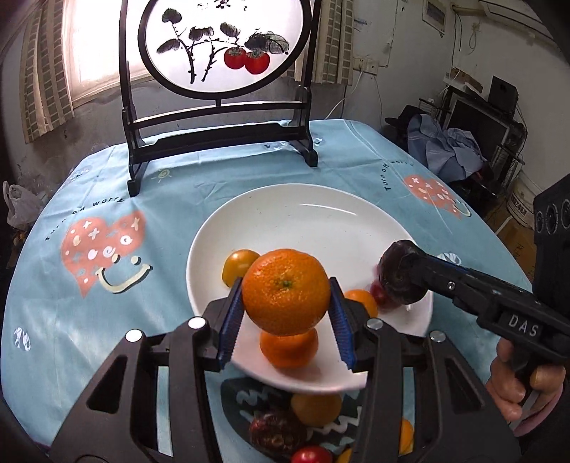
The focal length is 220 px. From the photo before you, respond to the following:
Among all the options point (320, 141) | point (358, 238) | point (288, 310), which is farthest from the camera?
point (320, 141)

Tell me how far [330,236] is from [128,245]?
0.265 m

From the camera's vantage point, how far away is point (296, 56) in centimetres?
29.8

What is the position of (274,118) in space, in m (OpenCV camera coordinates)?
(-0.053, -0.528, 0.991)

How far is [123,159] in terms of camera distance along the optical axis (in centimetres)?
39.9

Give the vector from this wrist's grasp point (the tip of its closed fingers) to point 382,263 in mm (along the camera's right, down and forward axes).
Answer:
(71, -8, 17)

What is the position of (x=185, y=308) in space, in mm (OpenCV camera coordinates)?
(-98, 82, 189)

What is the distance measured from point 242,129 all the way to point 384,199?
0.294 metres

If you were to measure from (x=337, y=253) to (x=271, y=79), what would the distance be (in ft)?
1.018

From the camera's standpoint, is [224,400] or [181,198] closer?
[224,400]

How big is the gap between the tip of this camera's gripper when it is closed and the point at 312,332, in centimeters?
5.4

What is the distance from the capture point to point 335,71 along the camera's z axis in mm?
769

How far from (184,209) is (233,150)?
0.202 m

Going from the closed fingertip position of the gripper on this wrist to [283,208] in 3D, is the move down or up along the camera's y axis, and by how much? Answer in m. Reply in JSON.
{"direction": "up", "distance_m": 0.058}

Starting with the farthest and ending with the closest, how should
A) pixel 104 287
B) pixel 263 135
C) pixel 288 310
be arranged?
pixel 263 135 > pixel 104 287 > pixel 288 310

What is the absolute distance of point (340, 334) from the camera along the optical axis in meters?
0.083

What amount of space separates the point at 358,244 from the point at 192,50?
16.22 inches

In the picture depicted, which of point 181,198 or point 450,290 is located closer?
point 450,290

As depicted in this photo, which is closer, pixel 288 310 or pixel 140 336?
pixel 140 336

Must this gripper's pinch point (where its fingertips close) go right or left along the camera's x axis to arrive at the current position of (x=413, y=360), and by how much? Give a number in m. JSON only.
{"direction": "right", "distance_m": 0.049}

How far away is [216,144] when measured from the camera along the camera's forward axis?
0.389 meters

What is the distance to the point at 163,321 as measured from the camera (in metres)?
0.172

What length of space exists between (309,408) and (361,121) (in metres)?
1.320

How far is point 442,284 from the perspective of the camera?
0.105m

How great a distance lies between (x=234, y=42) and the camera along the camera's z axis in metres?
0.265

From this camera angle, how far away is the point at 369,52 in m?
0.847

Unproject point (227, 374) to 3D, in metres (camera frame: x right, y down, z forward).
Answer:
(-0.048, 0.124, 0.148)
